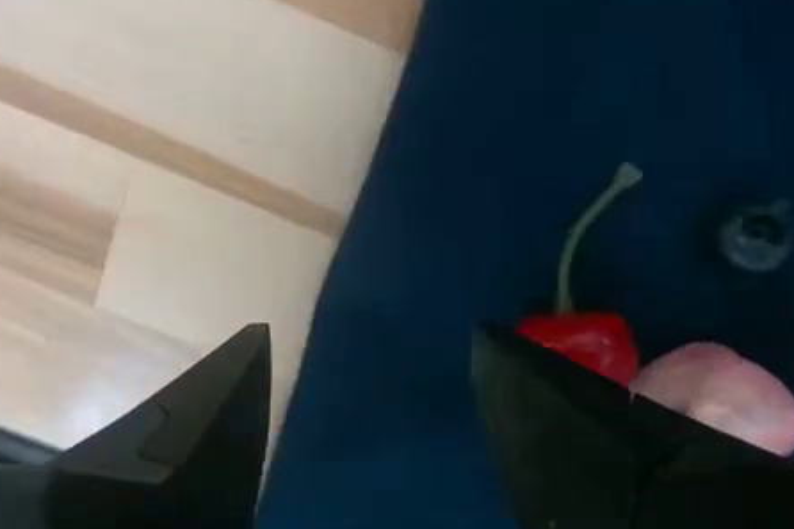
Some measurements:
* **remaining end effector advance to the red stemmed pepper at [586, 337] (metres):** 0.009
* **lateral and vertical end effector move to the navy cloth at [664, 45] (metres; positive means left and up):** [-0.053, 0.053]
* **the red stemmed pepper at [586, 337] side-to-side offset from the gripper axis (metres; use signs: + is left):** -0.045
